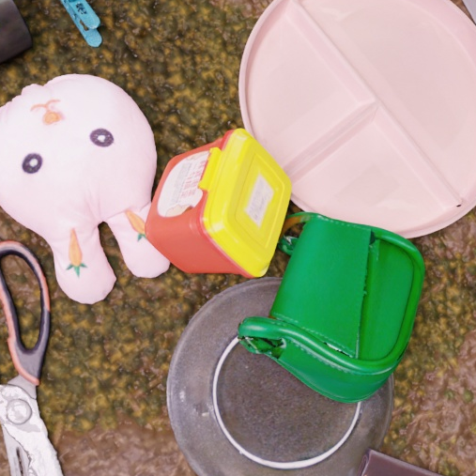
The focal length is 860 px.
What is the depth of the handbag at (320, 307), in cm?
63.4
